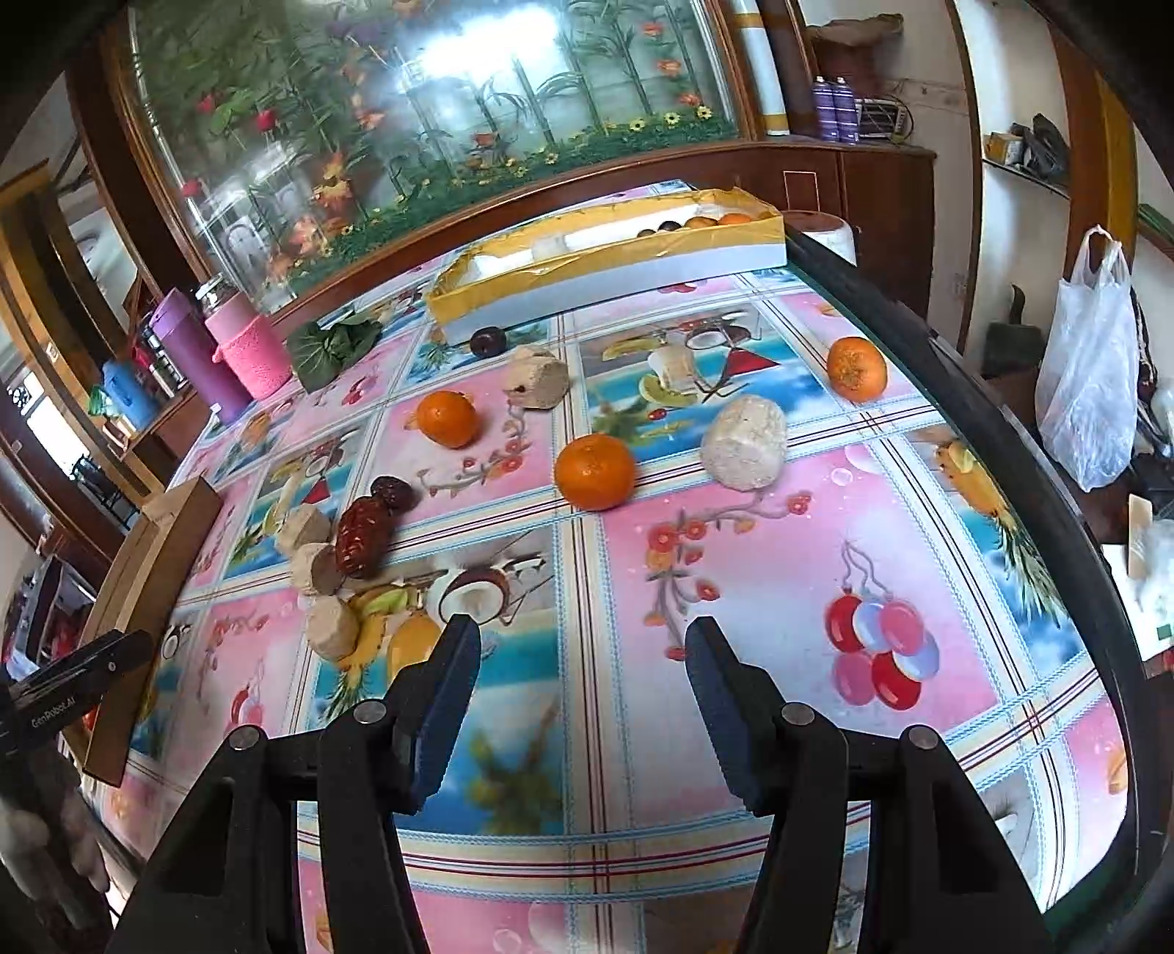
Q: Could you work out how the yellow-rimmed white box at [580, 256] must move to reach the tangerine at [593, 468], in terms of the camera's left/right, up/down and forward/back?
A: right: 0.5 cm; down: 16.5 cm; back: 11.1 cm
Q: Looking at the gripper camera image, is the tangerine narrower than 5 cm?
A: yes
